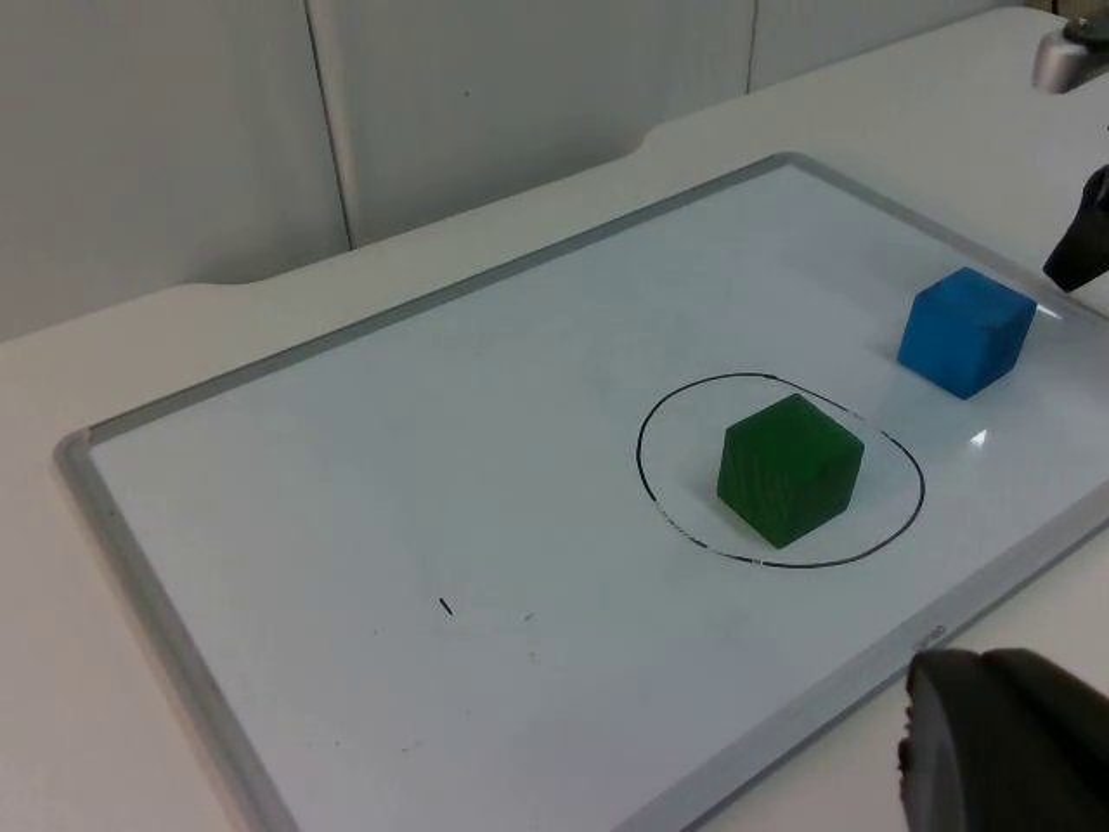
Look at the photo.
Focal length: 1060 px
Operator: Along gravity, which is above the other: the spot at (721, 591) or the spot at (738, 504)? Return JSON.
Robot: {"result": "spot at (738, 504)"}
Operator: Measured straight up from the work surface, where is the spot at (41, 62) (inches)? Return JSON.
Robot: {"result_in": 6.5}
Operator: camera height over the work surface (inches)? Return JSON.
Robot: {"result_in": 15.6}
